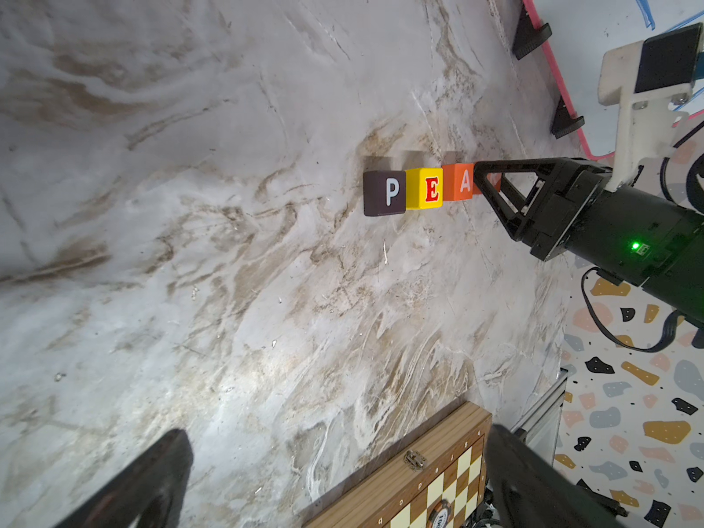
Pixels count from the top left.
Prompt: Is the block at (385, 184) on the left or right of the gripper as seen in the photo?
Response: right

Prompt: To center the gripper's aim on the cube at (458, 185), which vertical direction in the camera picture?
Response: up

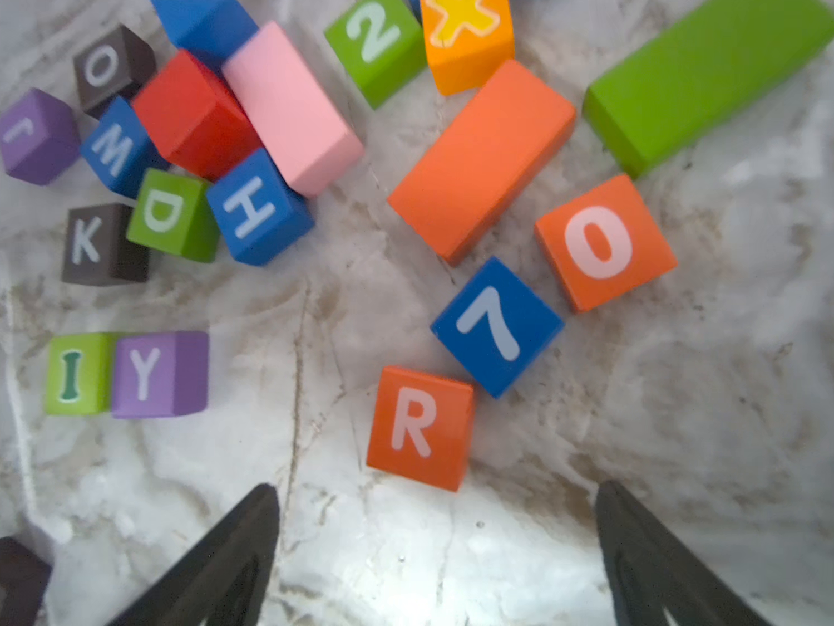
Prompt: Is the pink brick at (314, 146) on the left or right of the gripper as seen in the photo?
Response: left

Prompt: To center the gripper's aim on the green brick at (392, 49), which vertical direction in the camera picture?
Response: up

